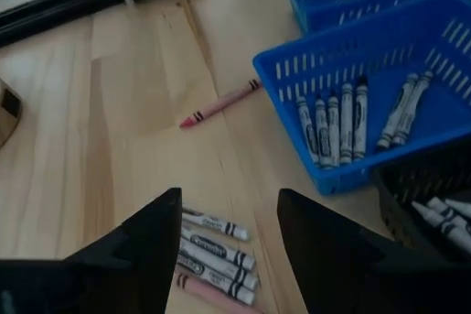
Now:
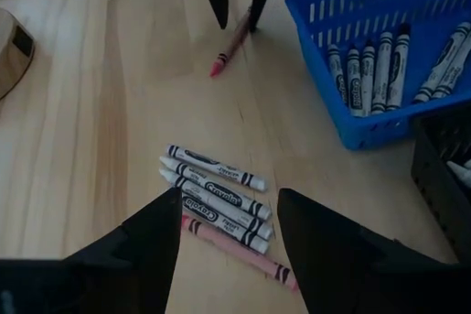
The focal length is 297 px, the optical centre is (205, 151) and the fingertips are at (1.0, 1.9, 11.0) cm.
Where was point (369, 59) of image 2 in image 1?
[334, 109]
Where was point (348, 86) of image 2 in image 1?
[317, 135]
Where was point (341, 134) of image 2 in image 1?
[314, 180]
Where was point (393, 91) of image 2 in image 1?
[358, 138]
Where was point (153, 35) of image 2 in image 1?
[135, 92]
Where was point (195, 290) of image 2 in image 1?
out of view
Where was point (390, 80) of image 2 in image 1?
[354, 127]
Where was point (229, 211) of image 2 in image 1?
[214, 263]
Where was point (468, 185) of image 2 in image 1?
[432, 224]
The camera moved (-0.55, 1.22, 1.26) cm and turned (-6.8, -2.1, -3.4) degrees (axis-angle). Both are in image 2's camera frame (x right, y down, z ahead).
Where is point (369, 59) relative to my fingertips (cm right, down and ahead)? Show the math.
In image 1: (334, 109)
Lens distortion: small
With the camera's turn undone = (334, 109) rotated by (6.8, 2.1, 3.4) degrees = (354, 80)
Parallax in y = 80 - 59 = 21 px
Pixels from centre = 80 - 151 = -71 px
Depth = (focal length * move down - pixels from centre * move ahead) / parallax = (297 * 1.22 - (-71) * 1.26) / 21 = (362.34 - (-89.46)) / 21 = 451.8 / 21 = 21.5 cm
Right of the camera = (x - centre x) * depth / focal length = (369 - 205) * 21.5 / 297 = 11.9 cm
Down from the camera = (y - centre y) * depth / focal length = (59 - 151) * 21.5 / 297 = -6.7 cm
Offset = (right, down, depth) - fingertips = (11.9, -6.7, 21.5) - (1.0, 1.9, 11.0) = (10.9, -8.6, 10.5) cm
If I closed now, would that point be between the fingertips? no
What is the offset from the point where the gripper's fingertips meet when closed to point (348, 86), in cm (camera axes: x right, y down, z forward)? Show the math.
In image 1: (317, 135)
Lens distortion: small
With the camera's turn undone = (317, 135) rotated by (6.8, 2.1, 3.4) degrees = (333, 106)
Parallax in y = 106 - 86 = 20 px
Pixels from centre = 106 - 151 = -45 px
Depth = (focal length * move down - pixels from centre * move ahead) / parallax = (297 * 1.22 - (-45) * 1.26) / 20 = (362.34 - (-56.7)) / 20 = 419.04 / 20 = 21.0 cm
Right of the camera = (x - centre x) * depth / focal length = (348 - 205) * 21.0 / 297 = 10.1 cm
Down from the camera = (y - centre y) * depth / focal length = (86 - 151) * 21.0 / 297 = -4.6 cm
Offset = (right, down, depth) - fingertips = (10.1, -4.6, 21.0) - (1.0, 1.9, 11.0) = (9.1, -6.5, 10.0) cm
If I closed now, would that point be between the fingertips? no
